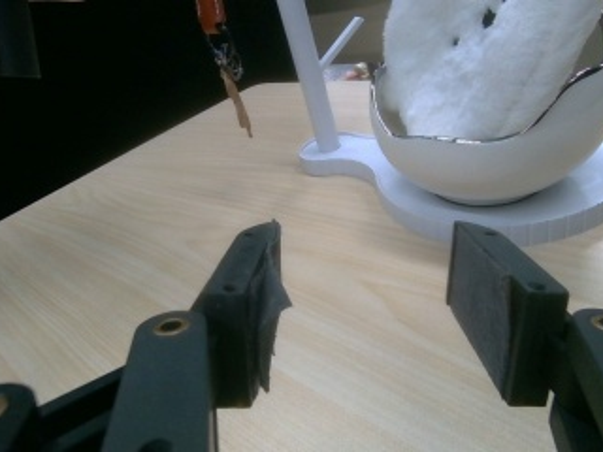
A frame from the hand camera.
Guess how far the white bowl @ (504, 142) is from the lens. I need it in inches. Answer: 7.3 inches
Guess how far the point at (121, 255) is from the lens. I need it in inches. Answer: 13.4 inches
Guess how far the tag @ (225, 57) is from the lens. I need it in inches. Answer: 12.0 inches
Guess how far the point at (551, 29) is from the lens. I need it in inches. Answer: 6.1 inches
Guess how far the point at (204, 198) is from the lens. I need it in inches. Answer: 15.2 inches
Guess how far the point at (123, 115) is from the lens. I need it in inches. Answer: 33.6 inches
